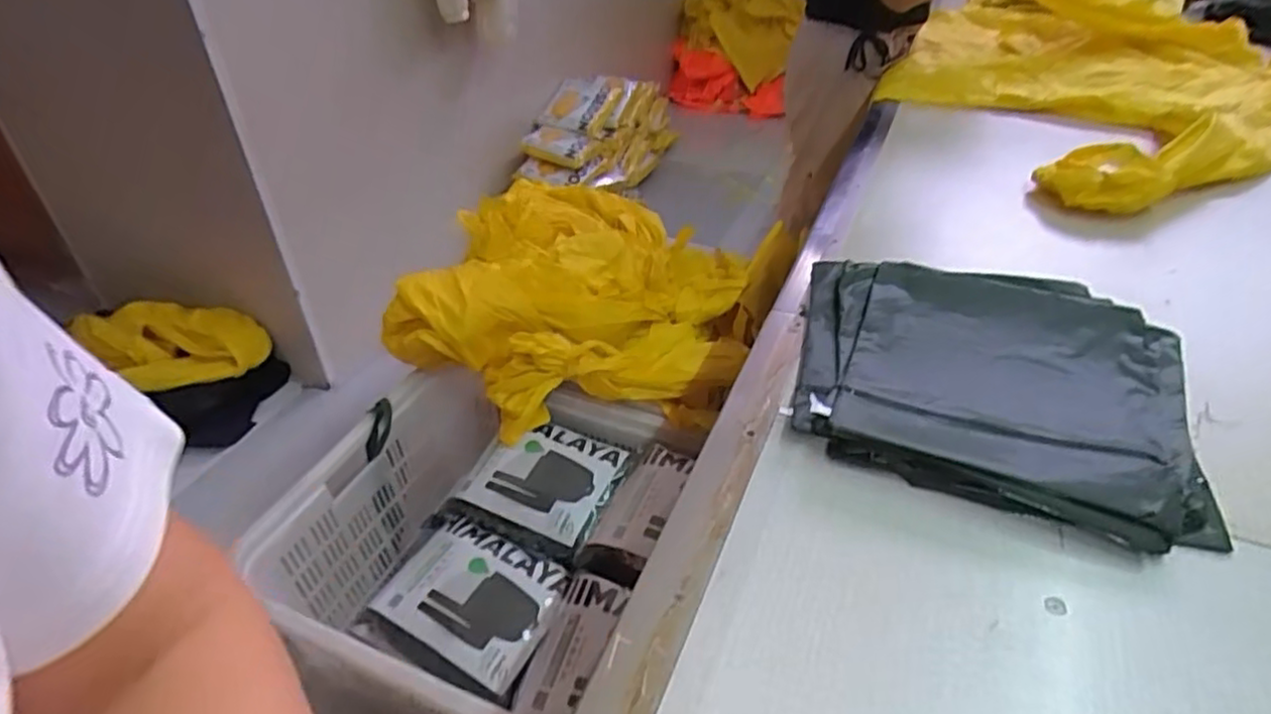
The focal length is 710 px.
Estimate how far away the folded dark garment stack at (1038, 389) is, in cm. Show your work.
Edge pixels: (790, 405), (1229, 536)
Actual span ~ 44.9 cm
Span in pixels = sqrt((1229 - 790)**2 + (536 - 405)**2) = 458 px
Distance from the camera = focal length * actual span / span in pixels = 710 * 44.9 / 458 = 69.6 cm
